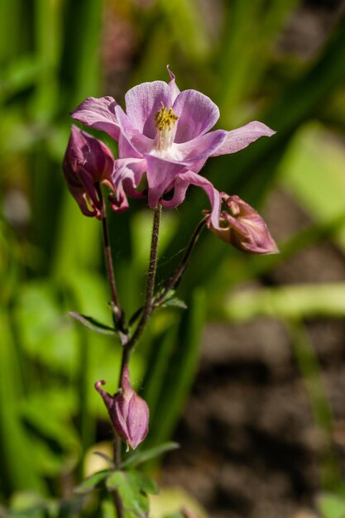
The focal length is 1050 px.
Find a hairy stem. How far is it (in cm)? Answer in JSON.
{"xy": [148, 291], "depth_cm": 27.8}
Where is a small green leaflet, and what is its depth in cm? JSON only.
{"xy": [149, 454], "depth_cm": 31.1}
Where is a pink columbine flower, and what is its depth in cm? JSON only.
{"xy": [165, 140], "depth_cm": 27.3}
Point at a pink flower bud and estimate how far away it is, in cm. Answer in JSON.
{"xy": [87, 170], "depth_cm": 26.9}
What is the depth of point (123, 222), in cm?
43.3
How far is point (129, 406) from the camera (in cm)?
27.4
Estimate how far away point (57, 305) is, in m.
0.457
